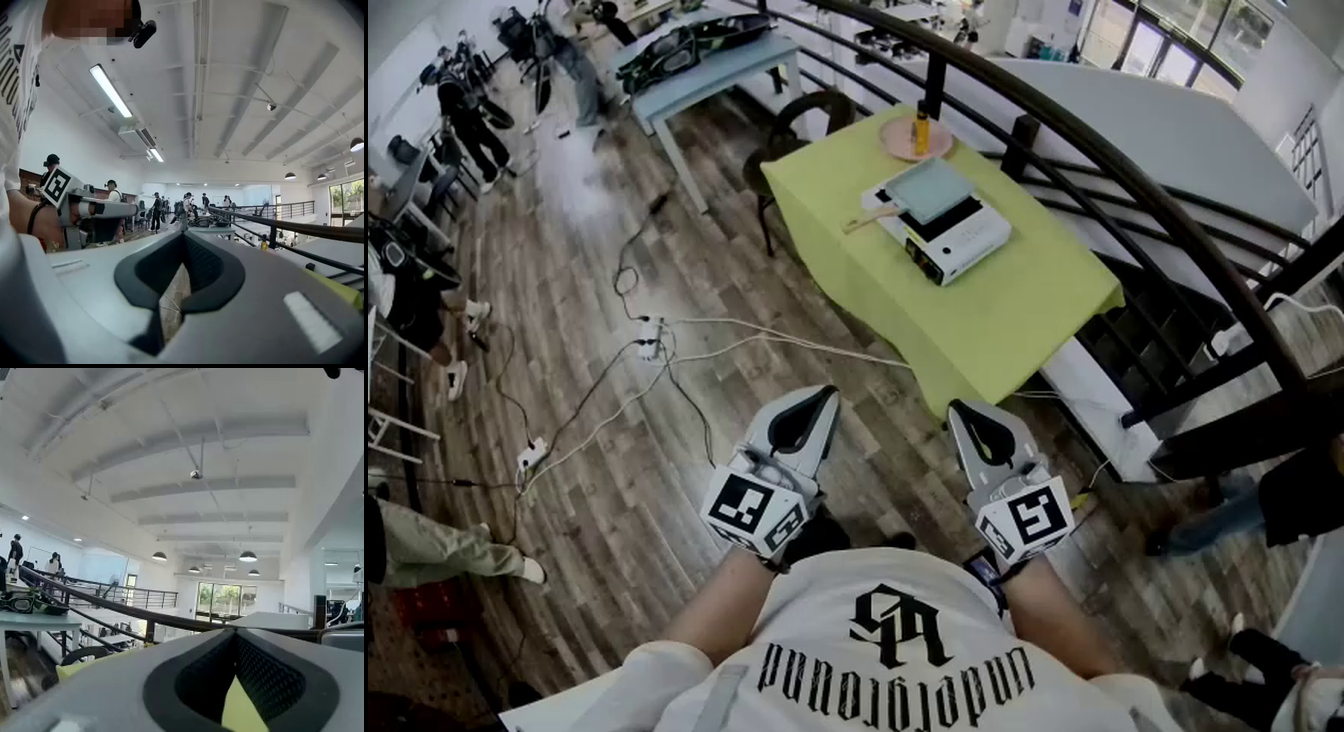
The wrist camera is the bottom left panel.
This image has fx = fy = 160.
1. The spot at (274, 578) is how far from the camera?
~5.93 meters.
2. Is the camera closer to the spot at (108, 503) than to the spot at (274, 476)? (Y/N)
N.
3. Can you tell if the spot at (290, 496) is more than 2 meters away from the camera? (Y/N)
Y.
4. Of the spot at (138, 530) and the spot at (227, 507), which one is farther from the camera?
The spot at (138, 530).
5. Compute the depth of the spot at (351, 497) in camera coordinates.
~0.91 meters.
